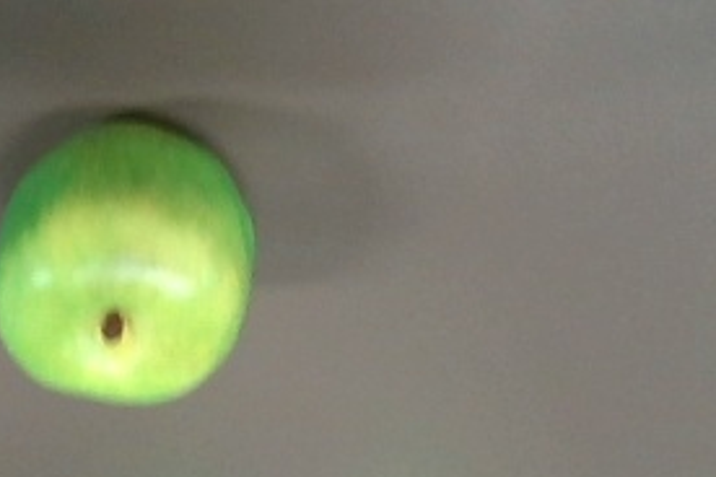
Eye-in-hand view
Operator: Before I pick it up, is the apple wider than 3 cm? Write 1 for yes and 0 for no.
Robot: 1
